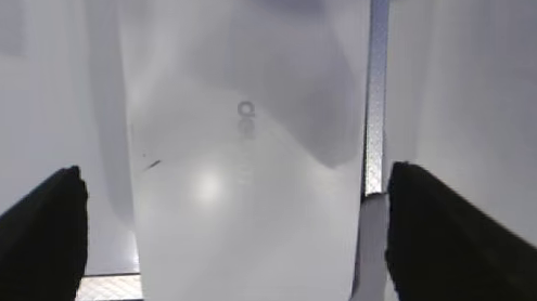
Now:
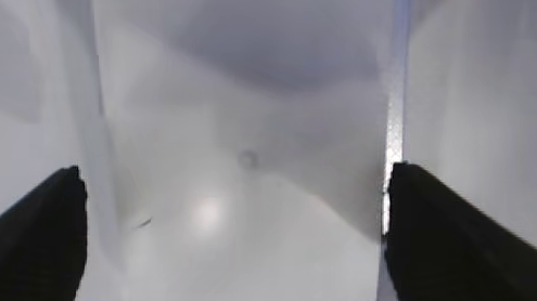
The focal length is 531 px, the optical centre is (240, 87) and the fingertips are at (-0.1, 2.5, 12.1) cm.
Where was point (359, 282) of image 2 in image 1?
[340, 235]
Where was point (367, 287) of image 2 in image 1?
[347, 239]
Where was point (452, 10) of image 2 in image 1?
out of view
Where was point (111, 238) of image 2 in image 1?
[119, 187]
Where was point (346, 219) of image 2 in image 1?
[330, 169]
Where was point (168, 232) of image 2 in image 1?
[172, 174]
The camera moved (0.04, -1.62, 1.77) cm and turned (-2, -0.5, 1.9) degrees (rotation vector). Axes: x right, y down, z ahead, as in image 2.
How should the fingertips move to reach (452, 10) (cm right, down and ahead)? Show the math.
Match in image 1: out of view, so can't triangulate
Depth by eye: about 15.0 cm
Right of the camera = (x - centre x) * depth / focal length = (452 - 240) * 15.0 / 531 = 6.0 cm
Down from the camera = (y - centre y) * depth / focal length = (10 - 87) * 15.0 / 531 = -2.2 cm
From the fingertips = (right, down, depth) - fingertips = (6.0, -2.2, 15.0) - (-0.1, 2.5, 12.1) = (6.1, -4.7, 2.9) cm
Between the fingers? no
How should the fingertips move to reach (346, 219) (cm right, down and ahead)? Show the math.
Match in image 1: (330, 169)
Lens distortion: small
With the camera's turn undone = (330, 169) rotated by (2, 0.5, -1.9) degrees = (337, 147)
Parallax in y = 147 - 219 = -72 px
Pixels from centre = 147 - 87 = 60 px
Depth = (focal length * move down - pixels from centre * move ahead) / parallax = (531 * (-1.62) - 60 * 1.77) / (-72) = (-860.22 - 106.2) / (-72) = -966.42 / (-72) = 13.4 cm
Right of the camera = (x - centre x) * depth / focal length = (346 - 240) * 13.4 / 531 = 2.7 cm
Down from the camera = (y - centre y) * depth / focal length = (219 - 87) * 13.4 / 531 = 3.3 cm
From the fingertips = (right, down, depth) - fingertips = (2.7, 3.3, 13.4) - (-0.1, 2.5, 12.1) = (2.8, 0.8, 1.3) cm
Between the fingers? maybe
